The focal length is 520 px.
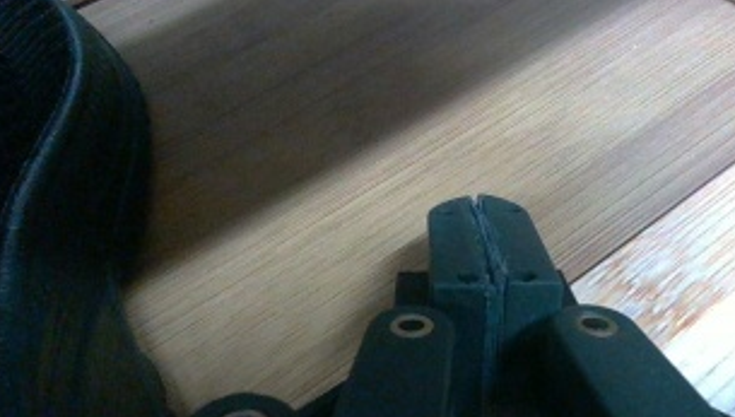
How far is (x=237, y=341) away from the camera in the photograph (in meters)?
0.115

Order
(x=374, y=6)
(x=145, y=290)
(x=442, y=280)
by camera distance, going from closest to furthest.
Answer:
(x=442, y=280), (x=145, y=290), (x=374, y=6)

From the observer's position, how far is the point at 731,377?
9.2cm

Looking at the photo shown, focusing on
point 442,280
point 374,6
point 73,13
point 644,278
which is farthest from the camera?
point 374,6

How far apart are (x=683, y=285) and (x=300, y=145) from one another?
0.098m

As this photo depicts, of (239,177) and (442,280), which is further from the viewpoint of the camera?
(239,177)

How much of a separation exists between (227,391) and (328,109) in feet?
0.259

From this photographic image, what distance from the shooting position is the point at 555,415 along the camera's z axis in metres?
0.067

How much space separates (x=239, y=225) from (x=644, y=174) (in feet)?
0.321

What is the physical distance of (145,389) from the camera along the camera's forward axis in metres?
0.097

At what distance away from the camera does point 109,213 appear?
12.6cm

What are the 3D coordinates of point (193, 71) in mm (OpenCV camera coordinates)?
(-53, -43, 171)

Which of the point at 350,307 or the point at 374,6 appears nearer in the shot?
the point at 350,307

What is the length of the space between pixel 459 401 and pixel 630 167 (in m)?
0.074

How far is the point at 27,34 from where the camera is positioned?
14.1 centimetres

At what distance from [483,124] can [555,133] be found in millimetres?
19

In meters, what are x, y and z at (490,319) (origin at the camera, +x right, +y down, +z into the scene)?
(0.018, 0.016, 0.073)

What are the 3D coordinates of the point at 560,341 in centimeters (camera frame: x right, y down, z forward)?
(2.5, 1.7, 6.5)

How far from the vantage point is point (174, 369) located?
0.115 metres

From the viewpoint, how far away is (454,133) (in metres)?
0.135

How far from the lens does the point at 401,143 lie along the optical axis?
13.7cm

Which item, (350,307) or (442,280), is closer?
(442,280)

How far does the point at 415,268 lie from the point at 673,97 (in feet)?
0.261
